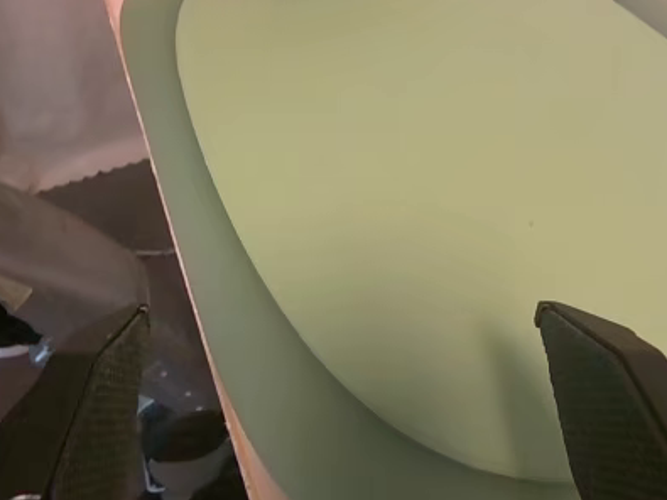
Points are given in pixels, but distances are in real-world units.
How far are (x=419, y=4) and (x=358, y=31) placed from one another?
3.2 cm

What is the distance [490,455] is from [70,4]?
3.594 feet

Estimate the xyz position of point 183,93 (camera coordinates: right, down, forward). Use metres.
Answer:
(-0.058, -0.060, 0.257)

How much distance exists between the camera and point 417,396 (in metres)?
0.18

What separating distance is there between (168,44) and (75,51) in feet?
3.09

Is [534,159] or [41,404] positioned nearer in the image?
[41,404]

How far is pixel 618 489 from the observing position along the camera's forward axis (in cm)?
9.7

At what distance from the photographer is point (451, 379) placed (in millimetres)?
178

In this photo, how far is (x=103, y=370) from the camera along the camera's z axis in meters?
0.10

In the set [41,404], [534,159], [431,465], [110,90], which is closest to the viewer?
[41,404]

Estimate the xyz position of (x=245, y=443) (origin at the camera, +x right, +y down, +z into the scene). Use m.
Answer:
(-0.023, 0.051, 0.172)

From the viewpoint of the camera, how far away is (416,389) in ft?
0.58

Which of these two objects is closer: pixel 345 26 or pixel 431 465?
pixel 431 465

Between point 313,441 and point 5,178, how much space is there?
1.20 meters

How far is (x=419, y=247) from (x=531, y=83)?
0.09 meters

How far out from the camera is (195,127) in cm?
24.6

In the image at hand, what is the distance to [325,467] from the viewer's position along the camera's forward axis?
16.6 cm

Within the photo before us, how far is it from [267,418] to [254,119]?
11.9 centimetres

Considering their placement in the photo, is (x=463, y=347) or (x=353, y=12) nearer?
(x=463, y=347)

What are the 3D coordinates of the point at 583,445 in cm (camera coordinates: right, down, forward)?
(4.1, 3.3, 11.2)

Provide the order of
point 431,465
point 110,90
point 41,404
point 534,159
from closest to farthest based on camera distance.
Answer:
point 41,404, point 431,465, point 534,159, point 110,90

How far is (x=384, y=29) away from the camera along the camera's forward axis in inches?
10.99

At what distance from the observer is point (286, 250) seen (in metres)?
0.21
